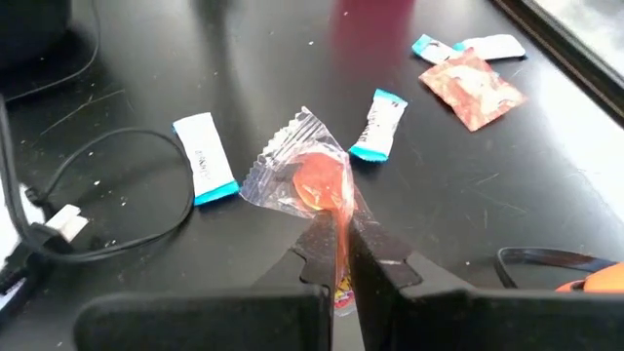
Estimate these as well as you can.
Prompt: How wide does the hand have to open to take the red packet?
1: 8 centimetres
2: 5 centimetres
3: 3 centimetres
Response: 1: 8 centimetres

Prompt: How far does the red packet lie from the point of view of this shot?
1: 102 centimetres
2: 33 centimetres
3: 178 centimetres
4: 58 centimetres
Response: 2: 33 centimetres

